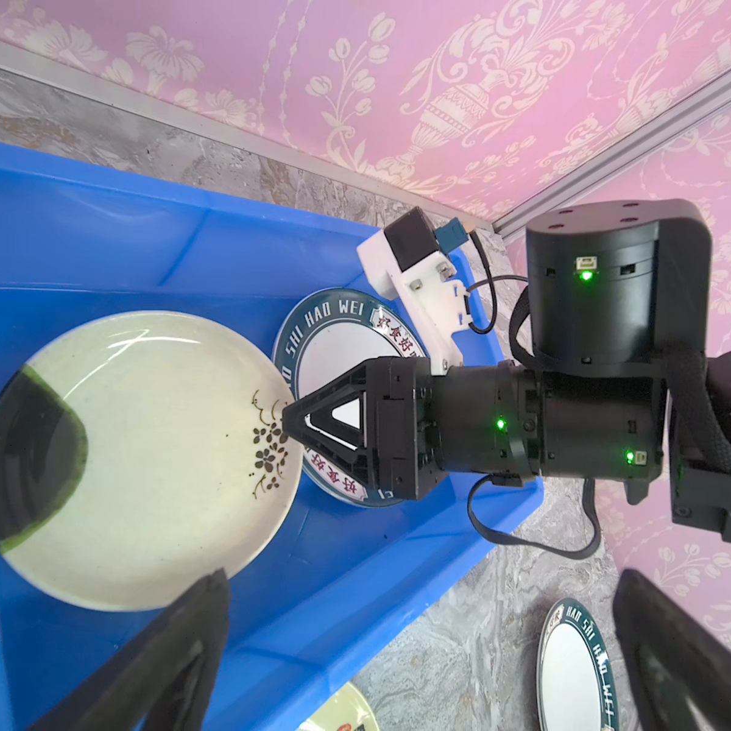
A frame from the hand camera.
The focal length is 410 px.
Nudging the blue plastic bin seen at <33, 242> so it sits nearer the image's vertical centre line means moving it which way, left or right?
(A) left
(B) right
B
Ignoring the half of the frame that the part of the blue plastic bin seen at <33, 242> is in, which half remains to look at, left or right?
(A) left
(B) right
B
